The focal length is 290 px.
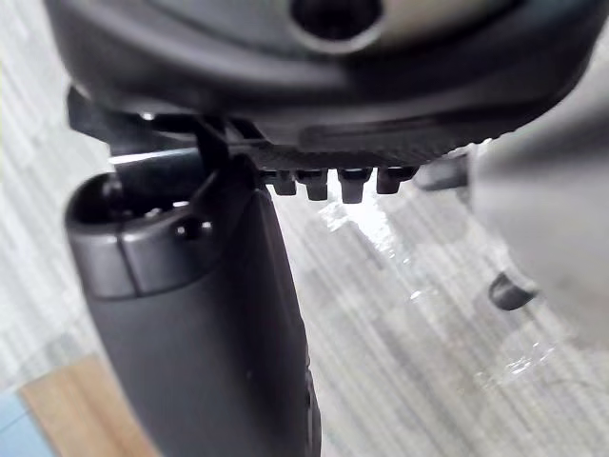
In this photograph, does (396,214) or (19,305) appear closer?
(396,214)

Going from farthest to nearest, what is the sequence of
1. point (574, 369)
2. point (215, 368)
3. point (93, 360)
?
point (93, 360) > point (574, 369) > point (215, 368)

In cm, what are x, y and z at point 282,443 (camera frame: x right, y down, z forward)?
(-0.7, 5.2, 7.1)

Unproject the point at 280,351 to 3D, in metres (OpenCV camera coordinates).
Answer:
(-0.007, 0.028, 0.067)

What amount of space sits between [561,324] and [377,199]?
0.426m

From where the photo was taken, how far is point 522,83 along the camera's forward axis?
1.84 inches

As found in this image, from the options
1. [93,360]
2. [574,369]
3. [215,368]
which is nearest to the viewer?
[215,368]

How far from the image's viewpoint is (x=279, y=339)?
67 mm

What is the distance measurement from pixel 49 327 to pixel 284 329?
104.6 cm

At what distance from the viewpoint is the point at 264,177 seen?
0.111 m

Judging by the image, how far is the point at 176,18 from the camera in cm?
3.8

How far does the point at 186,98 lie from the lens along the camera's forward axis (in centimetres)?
4.7

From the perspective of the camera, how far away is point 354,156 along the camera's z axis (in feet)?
0.262

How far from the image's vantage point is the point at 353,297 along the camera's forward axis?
61.1cm

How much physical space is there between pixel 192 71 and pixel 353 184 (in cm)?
9.5

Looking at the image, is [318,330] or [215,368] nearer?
[215,368]

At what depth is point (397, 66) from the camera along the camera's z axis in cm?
4.4

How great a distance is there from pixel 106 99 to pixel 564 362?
78.4 centimetres

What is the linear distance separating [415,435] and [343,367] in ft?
0.677

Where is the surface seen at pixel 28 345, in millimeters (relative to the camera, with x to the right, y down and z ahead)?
(-813, 322, 805)

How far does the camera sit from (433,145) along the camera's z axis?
2.51 inches

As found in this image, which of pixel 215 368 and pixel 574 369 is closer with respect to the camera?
pixel 215 368

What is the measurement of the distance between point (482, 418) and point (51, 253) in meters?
1.122
